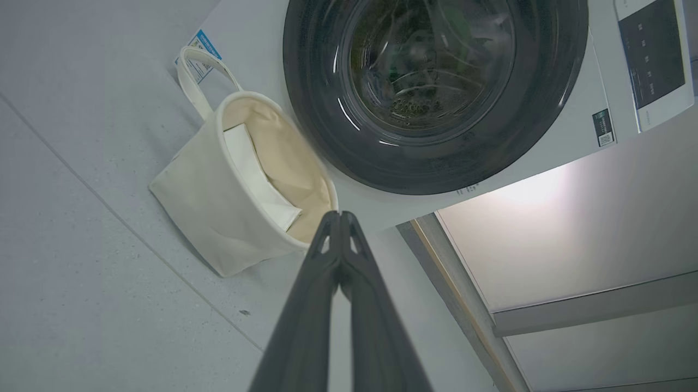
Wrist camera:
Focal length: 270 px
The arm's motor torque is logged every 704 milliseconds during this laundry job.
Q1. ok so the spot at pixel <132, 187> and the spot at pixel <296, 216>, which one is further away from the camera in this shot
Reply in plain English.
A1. The spot at pixel <296, 216> is further away.

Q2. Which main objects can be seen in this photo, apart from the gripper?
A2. washing machine, cream basket

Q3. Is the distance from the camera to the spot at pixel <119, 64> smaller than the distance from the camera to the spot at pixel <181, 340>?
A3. nope

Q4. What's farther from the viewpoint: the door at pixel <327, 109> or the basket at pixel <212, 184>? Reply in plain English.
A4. My answer is the door.

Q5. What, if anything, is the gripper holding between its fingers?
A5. The gripper isn't holding anything between its fingers.

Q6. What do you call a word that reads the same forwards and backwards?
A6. a palindrome

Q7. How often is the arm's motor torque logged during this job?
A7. It is logged every 704 milliseconds.

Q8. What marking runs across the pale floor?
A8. a thin dark straight line

